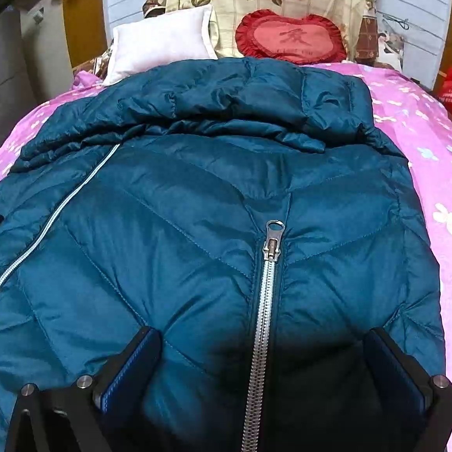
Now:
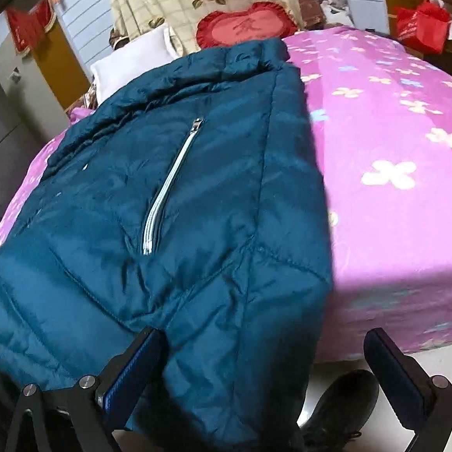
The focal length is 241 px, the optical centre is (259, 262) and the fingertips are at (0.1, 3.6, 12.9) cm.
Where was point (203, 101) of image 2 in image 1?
[274, 162]
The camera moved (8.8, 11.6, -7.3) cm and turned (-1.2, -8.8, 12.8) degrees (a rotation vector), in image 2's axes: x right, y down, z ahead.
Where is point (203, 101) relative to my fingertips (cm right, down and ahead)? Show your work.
Match in image 1: (274, 162)
Lens distortion: too large to triangulate
Depth ≈ 23.8 cm
Right of the camera ≈ -6.7 cm
Down from the camera ≈ -19.3 cm
From the fingertips = (right, down, depth) − fingertips = (-6.7, -19.3, 23.8) − (0.1, 3.6, 12.9) = (-6.8, -22.9, 10.9) cm
Would closing now pinch that exact spot? no
